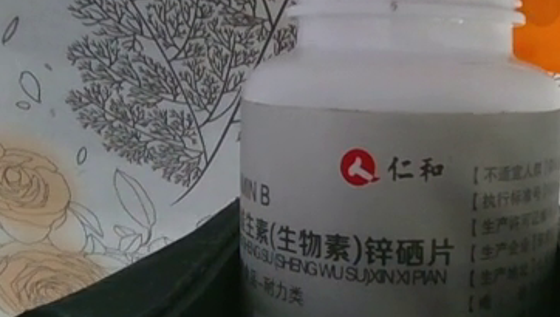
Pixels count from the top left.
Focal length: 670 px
Input: Quick one: depth of the surface at (64, 53), in centimetres? Return JSON.
Output: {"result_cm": 16.9}
Input: Ranking the surface at (413, 59) and the surface at (0, 156) by distance from the camera, which comes out farther? Return JSON.
Output: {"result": "surface at (0, 156)"}
Input: How far off is the surface at (503, 132) from whoever took this picture, in centimetres? Return JSON.
Output: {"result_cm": 8.3}
Input: If you stretched a string from the surface at (506, 305) straight to the surface at (0, 156), how long would it be, in centimetres? Return JSON.
Output: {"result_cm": 14.7}
Input: How far does the surface at (316, 149) lie from the point of view of this shot, in centimetres? Return JSON.
Output: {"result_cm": 8.6}
Input: camera to the surface at (554, 175) distance pls
[centimetres] Return JSON.
Output: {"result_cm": 9.3}
